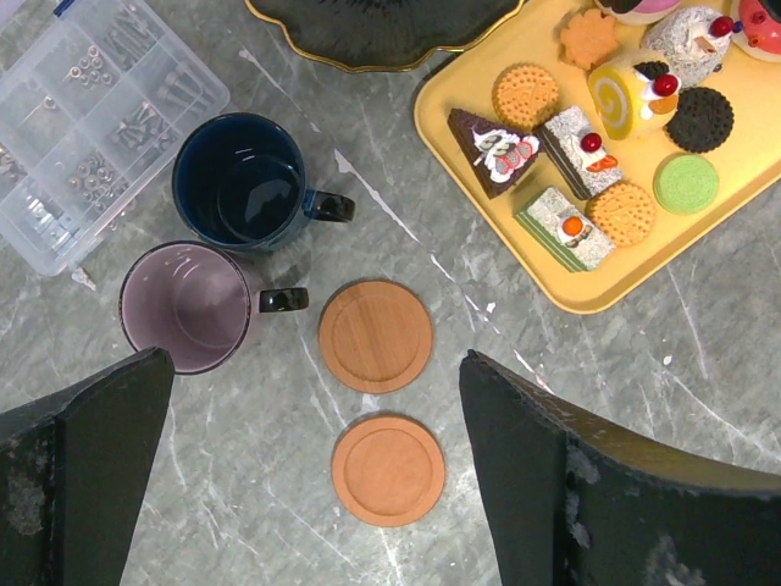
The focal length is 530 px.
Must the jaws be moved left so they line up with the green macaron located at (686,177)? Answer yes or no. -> no
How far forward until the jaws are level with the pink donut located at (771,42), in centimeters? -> I'd say 30.0cm.
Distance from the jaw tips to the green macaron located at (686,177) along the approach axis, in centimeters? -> Close to 24.2cm.
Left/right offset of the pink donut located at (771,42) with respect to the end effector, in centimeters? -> My estimate is 31.7cm to the right.
